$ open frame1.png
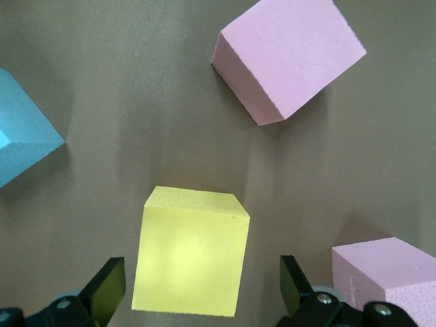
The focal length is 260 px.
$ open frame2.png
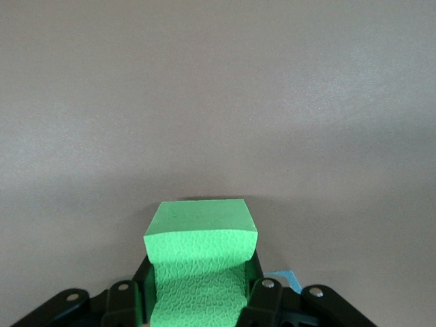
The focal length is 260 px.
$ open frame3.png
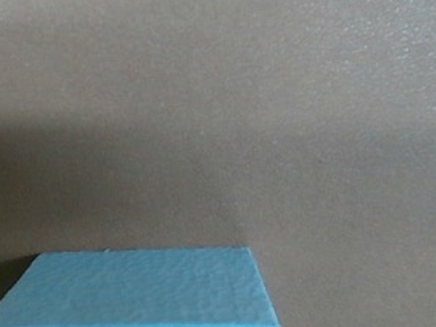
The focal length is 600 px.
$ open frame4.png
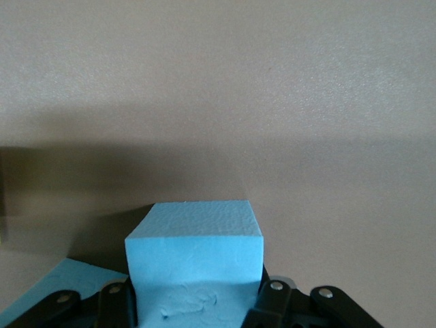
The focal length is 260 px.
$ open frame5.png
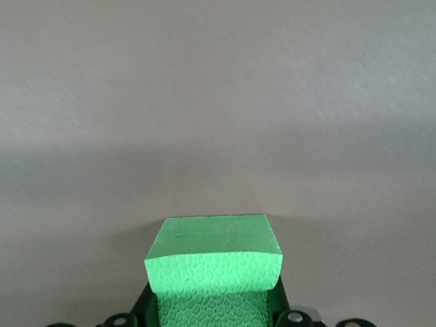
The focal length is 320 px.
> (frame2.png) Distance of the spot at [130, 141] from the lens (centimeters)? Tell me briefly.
The scene depth at the spot at [130, 141] is 21 centimetres.
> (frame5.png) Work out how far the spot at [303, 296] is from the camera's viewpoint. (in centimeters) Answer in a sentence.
The camera's distance to the spot at [303, 296] comes out to 20 centimetres.
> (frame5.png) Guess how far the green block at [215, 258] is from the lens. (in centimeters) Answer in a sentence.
The green block at [215, 258] has a depth from the camera of 13 centimetres.
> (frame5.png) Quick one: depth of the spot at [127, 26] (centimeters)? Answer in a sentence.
The distance between the lens and the spot at [127, 26] is 18 centimetres.
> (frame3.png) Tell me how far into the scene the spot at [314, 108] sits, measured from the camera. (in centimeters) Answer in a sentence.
The spot at [314, 108] lies at roughly 16 centimetres from the camera.
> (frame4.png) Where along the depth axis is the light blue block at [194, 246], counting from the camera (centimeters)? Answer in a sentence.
Looking through the camera, the light blue block at [194, 246] is about 11 centimetres away.
